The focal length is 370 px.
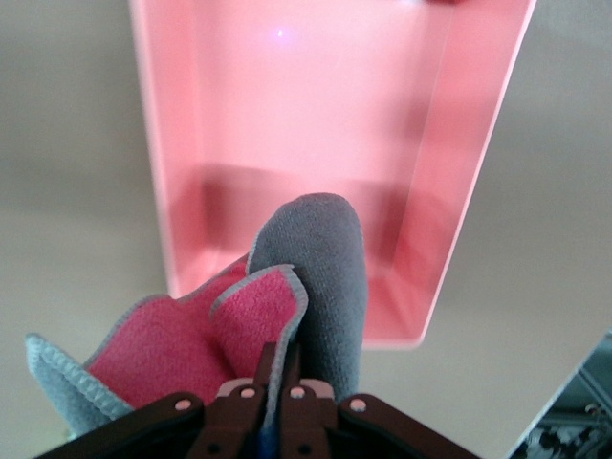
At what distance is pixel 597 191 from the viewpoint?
41.8 centimetres

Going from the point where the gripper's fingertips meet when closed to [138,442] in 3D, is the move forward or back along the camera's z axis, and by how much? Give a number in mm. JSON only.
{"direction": "back", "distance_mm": 70}

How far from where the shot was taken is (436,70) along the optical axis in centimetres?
34.2

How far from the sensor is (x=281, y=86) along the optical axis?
339 millimetres

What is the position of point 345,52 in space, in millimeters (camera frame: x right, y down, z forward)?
(33, -160, 329)

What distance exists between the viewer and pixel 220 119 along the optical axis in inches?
13.77

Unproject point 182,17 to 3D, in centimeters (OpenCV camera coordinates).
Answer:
(-9.9, -16.8, 28.8)

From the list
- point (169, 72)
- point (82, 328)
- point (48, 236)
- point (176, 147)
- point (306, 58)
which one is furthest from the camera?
point (82, 328)

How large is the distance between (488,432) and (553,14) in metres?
0.65

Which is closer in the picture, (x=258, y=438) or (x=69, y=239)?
(x=258, y=438)

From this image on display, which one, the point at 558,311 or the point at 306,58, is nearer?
the point at 306,58

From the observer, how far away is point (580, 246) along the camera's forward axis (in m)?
0.46

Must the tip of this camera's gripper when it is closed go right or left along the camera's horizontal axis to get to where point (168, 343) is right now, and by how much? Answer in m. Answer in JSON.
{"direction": "left", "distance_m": 0.052}

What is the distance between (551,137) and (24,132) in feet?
1.71

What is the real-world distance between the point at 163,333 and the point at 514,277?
0.45 metres

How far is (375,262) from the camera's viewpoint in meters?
0.45

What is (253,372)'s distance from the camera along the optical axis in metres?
0.16

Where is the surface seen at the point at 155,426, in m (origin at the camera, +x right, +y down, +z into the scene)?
(-0.041, 0.053, 0.099)

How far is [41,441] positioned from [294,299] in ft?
2.17

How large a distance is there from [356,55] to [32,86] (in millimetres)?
290

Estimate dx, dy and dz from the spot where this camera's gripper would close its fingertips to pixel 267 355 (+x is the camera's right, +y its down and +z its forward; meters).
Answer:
(-0.005, -0.011, -0.019)

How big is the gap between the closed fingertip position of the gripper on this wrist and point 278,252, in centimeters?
5.3

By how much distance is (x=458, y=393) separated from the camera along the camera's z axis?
0.59m

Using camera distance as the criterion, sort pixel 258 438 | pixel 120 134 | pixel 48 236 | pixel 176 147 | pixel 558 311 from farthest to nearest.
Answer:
pixel 558 311 → pixel 48 236 → pixel 120 134 → pixel 176 147 → pixel 258 438

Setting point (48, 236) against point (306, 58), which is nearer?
point (306, 58)

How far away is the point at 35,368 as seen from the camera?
0.14 m

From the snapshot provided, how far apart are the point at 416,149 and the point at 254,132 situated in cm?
16.4
